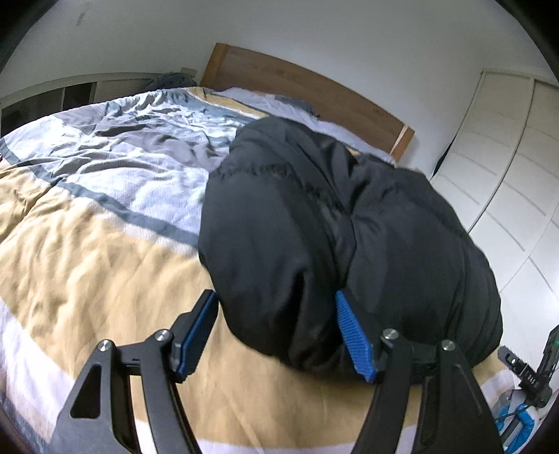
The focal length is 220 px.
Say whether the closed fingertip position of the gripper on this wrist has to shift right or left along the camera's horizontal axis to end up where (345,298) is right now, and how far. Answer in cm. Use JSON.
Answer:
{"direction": "right", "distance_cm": 3.4}

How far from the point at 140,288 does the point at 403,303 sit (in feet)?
0.70

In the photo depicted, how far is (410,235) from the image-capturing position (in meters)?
0.14

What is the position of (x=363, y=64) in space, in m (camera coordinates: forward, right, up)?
(1.318, 0.744, 1.483)

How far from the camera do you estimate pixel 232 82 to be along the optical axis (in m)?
1.48

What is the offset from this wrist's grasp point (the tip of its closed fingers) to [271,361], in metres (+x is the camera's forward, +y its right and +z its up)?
(0.026, -0.005, -0.071)

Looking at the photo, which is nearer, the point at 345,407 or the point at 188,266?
the point at 345,407

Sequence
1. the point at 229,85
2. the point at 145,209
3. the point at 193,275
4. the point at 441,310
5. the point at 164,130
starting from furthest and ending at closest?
1. the point at 229,85
2. the point at 164,130
3. the point at 145,209
4. the point at 193,275
5. the point at 441,310

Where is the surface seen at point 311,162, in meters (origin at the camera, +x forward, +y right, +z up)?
(0.199, 0.033, 0.071)

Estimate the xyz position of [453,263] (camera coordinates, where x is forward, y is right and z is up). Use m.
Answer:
(0.126, 0.138, -0.022)

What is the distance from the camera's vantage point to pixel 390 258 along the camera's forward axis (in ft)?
0.41

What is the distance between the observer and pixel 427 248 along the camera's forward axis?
0.13 metres

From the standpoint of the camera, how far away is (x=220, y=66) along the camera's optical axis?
1.40 m

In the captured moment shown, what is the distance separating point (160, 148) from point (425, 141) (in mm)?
2262

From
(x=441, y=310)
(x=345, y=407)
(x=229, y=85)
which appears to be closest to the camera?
(x=441, y=310)

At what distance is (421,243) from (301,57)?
1.94m

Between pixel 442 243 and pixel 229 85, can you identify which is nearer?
pixel 442 243

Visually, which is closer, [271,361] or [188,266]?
[271,361]

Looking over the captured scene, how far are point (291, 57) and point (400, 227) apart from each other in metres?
1.93

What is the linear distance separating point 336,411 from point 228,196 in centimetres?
19.7

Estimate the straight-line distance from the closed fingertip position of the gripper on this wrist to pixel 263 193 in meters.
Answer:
0.06

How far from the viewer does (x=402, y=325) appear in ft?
0.38

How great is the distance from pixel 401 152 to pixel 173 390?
2.17 metres

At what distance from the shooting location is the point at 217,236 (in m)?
0.12

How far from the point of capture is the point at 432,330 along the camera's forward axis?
0.378 feet

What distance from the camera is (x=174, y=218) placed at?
249mm

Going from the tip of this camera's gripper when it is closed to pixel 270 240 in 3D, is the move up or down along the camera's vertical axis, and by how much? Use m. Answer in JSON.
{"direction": "up", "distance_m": 0.032}
